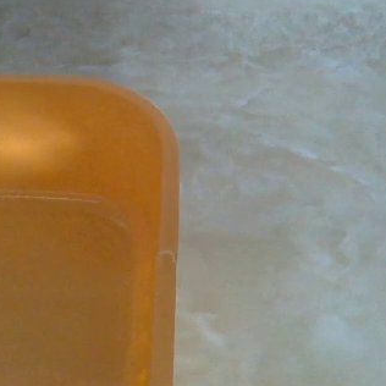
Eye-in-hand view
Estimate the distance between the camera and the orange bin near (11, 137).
21.3 cm

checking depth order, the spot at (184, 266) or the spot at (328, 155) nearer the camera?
the spot at (184, 266)

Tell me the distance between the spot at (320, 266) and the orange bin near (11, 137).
14.9 cm

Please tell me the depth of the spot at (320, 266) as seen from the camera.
21.4 cm

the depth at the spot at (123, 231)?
21.7 cm

